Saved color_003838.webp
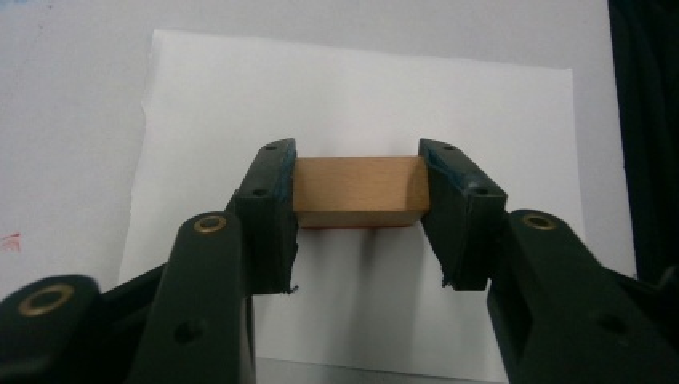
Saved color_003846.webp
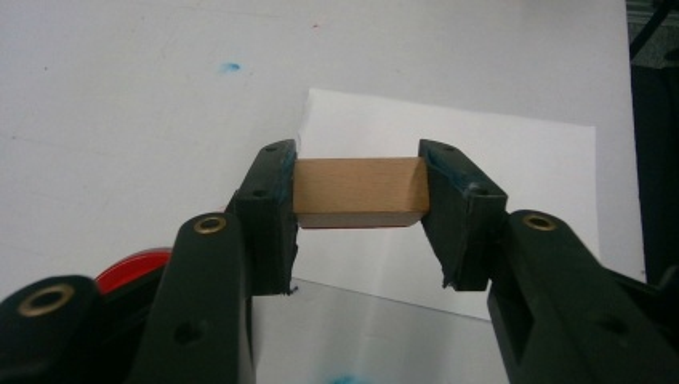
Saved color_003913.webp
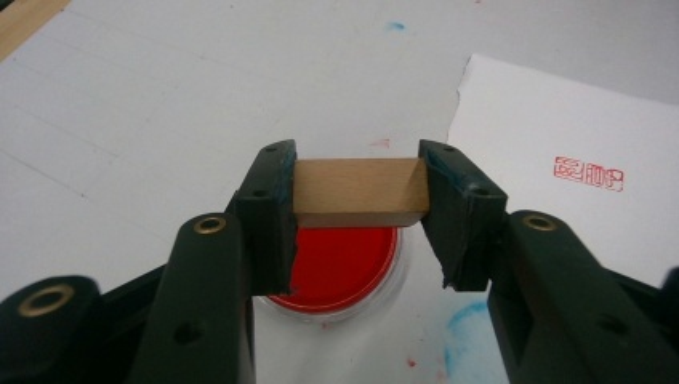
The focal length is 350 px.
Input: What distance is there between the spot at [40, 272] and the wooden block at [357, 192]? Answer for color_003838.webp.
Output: 10.0 cm
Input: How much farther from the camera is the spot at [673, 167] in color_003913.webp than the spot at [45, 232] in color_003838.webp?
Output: 6.7 cm
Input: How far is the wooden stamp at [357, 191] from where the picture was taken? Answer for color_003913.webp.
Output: 9.1 cm
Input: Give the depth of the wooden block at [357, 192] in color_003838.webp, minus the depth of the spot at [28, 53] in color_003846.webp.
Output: -14.8 cm
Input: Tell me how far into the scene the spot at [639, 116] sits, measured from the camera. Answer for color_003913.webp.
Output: 18.9 cm
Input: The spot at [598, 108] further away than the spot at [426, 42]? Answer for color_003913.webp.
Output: No
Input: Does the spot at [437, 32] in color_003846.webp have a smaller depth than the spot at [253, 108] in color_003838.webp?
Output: No
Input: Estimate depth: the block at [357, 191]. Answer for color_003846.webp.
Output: 9.1 cm
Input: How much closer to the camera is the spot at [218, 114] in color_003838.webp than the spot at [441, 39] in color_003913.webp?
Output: 10.9 cm
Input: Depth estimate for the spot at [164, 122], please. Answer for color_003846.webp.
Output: 20.5 cm
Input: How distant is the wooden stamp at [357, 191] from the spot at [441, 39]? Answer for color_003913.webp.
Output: 18.2 cm
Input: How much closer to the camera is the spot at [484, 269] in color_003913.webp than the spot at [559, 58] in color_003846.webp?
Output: 11.9 cm
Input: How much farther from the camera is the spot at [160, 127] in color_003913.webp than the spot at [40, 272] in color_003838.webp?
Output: 11.7 cm
